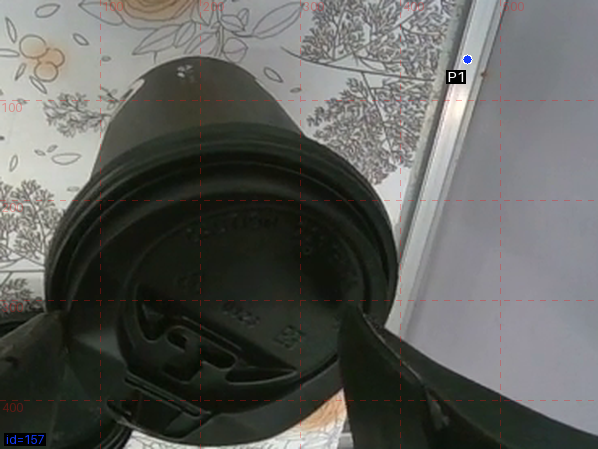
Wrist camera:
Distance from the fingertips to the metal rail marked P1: 17.5 centimetres.
